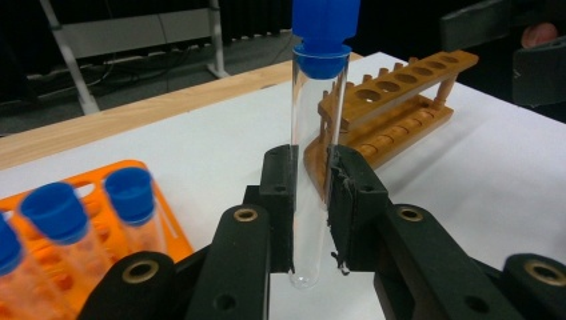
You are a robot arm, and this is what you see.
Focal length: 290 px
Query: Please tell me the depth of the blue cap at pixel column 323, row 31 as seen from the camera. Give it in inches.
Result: 2.3 in
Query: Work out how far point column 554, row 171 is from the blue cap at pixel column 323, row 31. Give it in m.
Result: 0.389 m
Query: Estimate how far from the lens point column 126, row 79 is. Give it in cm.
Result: 174.9 cm
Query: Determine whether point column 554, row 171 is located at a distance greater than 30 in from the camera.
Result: no
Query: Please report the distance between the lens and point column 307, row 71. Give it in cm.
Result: 6.3 cm
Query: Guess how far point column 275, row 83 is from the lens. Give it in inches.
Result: 19.1 in
